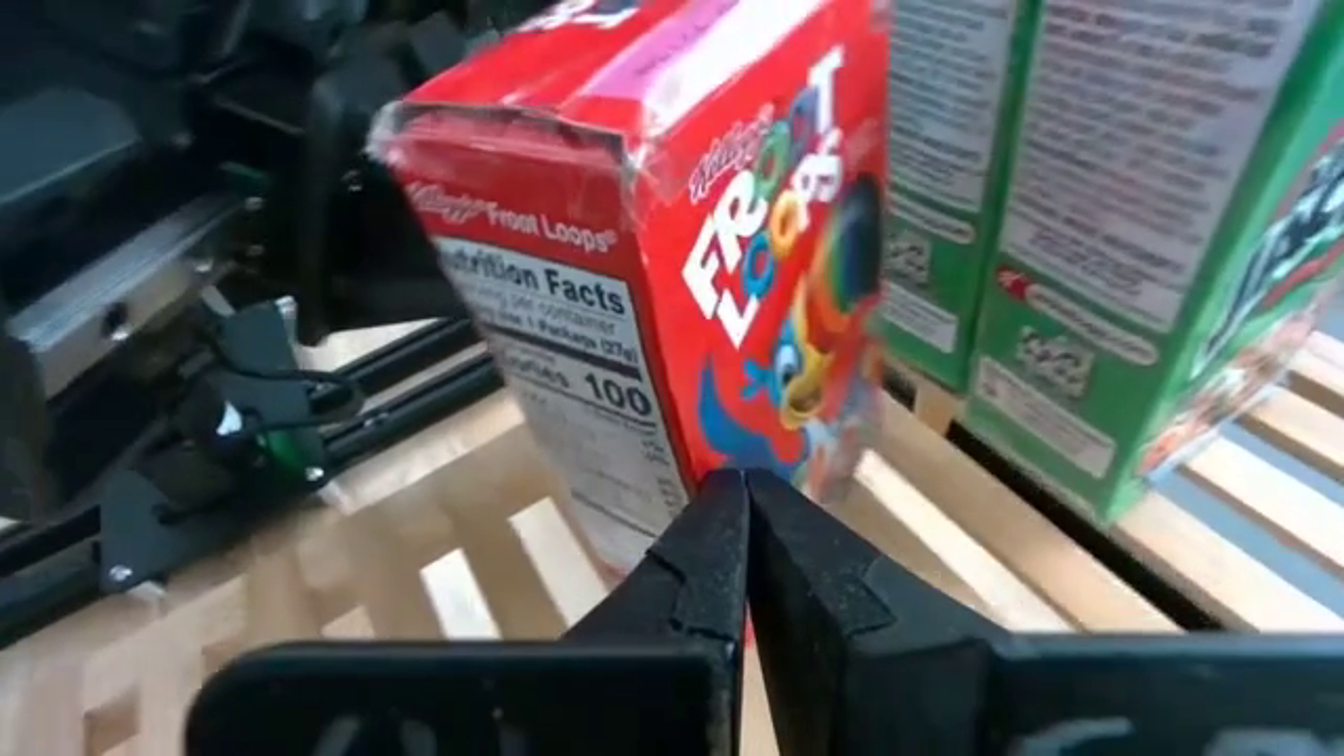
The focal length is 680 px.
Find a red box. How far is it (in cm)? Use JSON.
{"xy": [637, 160], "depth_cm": 7.0}
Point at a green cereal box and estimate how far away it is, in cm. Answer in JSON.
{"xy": [1160, 286], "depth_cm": 11.6}
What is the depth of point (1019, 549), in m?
0.161
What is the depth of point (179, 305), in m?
0.108
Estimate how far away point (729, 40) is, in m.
0.081
